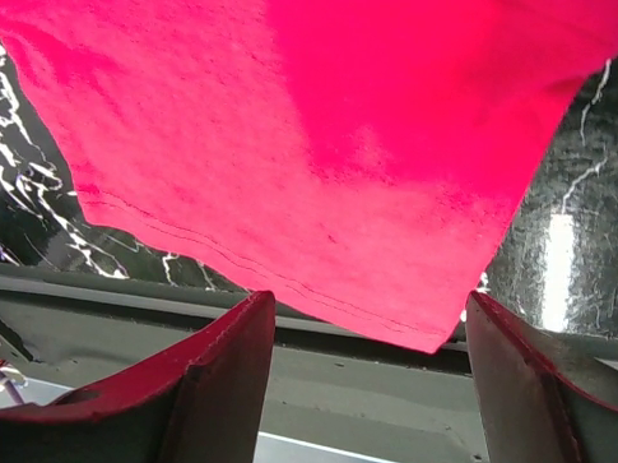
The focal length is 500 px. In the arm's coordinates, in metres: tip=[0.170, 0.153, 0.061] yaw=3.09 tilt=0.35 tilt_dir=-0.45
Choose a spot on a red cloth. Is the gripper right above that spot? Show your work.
Red cloth: at (319, 79)
Spot straight below the gripper: (414, 199)
Offset right in the image: about -0.033 m
Offset up in the image: about 0.043 m
Image right, in the arm's axes = (cos(yaw), sin(yaw)) = (cos(3.09), sin(3.09)) = (-0.999, 0.052)
Image up, in the arm's axes = (-sin(yaw), cos(yaw)) = (-0.052, -0.999)
Move = offset right * image right + offset up * image up = -0.033 * (-0.999, 0.052) + 0.043 * (-0.052, -0.999) = (0.031, -0.045) m
Goal = tip + move = (0.170, 0.153) + (0.031, -0.045) = (0.201, 0.108) m
Distance to move = sqrt(0.031^2 + (-0.045)^2) = 0.055 m
Lined up (within 0.02 m)? 0.055 >= 0.02, so no
